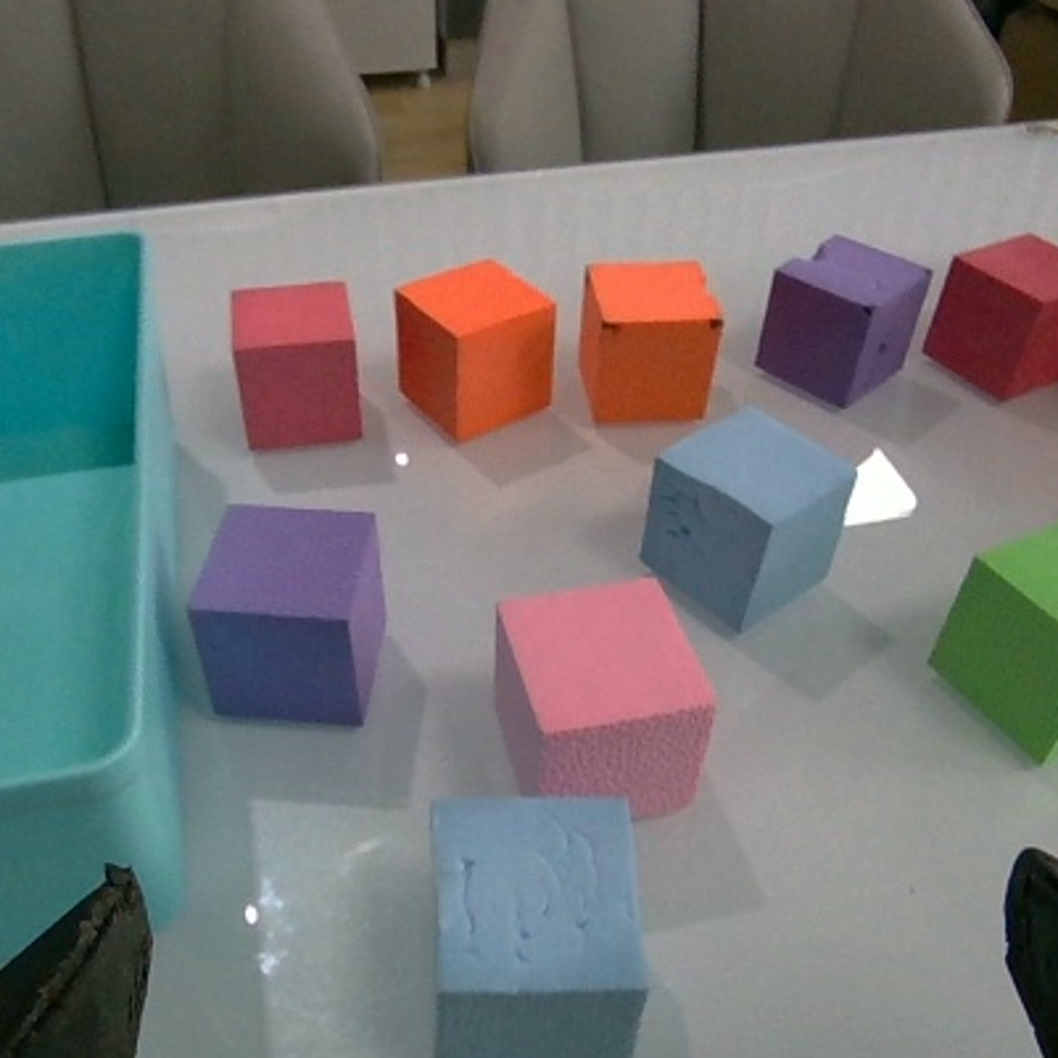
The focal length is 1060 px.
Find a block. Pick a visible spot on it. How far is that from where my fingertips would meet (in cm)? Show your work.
Where the fingertips would meet: pixel (545, 863), depth ≈ 10.2 cm
Block: pixel (539, 914), depth ≈ 28.9 cm
Ahead = object depth − fingertip depth = 28.9 − 10.2 = 18.7 cm
Right of the fingertips ≈ 1.5 cm
Down from the fingertips ≈ 5.3 cm
Total distance = √(ahead² + right² + down²) = √(18.7² + 1.5² + 5.3²) = 19.5 cm
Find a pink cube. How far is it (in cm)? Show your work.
Pixel: (291, 333)
Edge pixels: (289, 285), (302, 445)
Size in pixels = √((302 − 289)² + (445 − 285)²) = 161 px
Actual size ≈ 7.9 cm
Distance = focal length × actual size / size in pixels = 1060 × 7.9 / 161 = 52.0 cm
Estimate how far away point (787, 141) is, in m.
1.013
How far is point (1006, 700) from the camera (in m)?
0.399
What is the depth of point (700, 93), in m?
1.003
